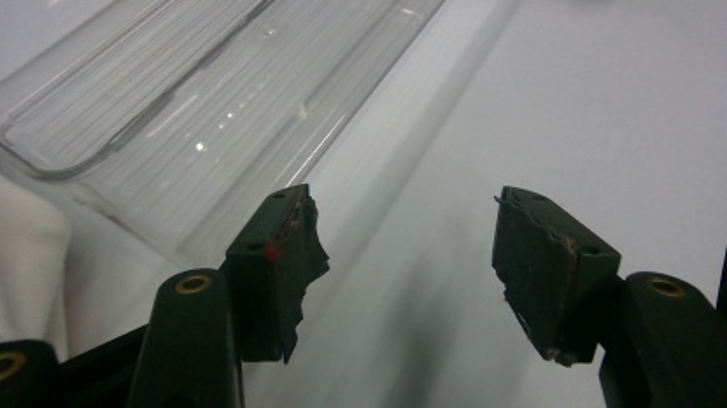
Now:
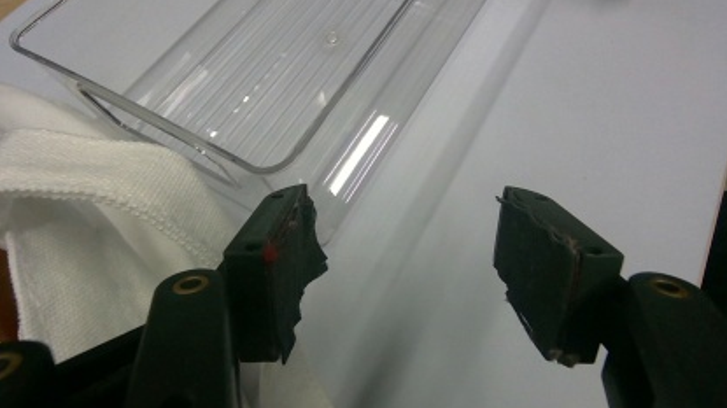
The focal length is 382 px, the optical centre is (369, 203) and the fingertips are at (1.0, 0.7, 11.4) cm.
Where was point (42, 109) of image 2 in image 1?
out of view
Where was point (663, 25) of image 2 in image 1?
[651, 27]
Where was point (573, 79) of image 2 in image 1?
[550, 84]
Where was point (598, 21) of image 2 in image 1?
[578, 21]
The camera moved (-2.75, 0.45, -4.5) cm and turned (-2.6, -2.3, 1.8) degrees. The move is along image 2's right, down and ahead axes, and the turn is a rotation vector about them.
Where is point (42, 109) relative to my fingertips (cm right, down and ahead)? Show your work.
Match in image 1: out of view, so can't triangulate
Estimated depth ≈ 16.9 cm
Right of the camera ≈ -14.7 cm
Down from the camera ≈ -4.2 cm
Offset = (right, down, depth) - fingertips = (-14.7, -4.2, 16.9) - (1.0, 0.7, 11.4) = (-15.7, -4.9, 5.5) cm
Between the fingers? no
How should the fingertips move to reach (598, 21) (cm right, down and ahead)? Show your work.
Match in image 1: (578, 21)
Lens distortion: small
Without the rotation = (578, 21) rotated by (2.6, 2.3, -1.8) degrees = (597, -12)
Shift in y = -12 - 21 = -33 px
Pixels from centre = -12 - 203 = -215 px
Depth = (focal length * move down - pixels from centre * move ahead) / shift = (382 * 0.45 - (-215) * (-4.5)) / (-33) = (171.9 - 967.5) / (-33) = -795.6 / (-33) = 24.1 cm
Right of the camera ≈ 14.6 cm
Down from the camera ≈ -11.6 cm
Offset = (right, down, depth) - fingertips = (14.6, -11.6, 24.1) - (1.0, 0.7, 11.4) = (13.6, -12.3, 12.7) cm
Between the fingers? no
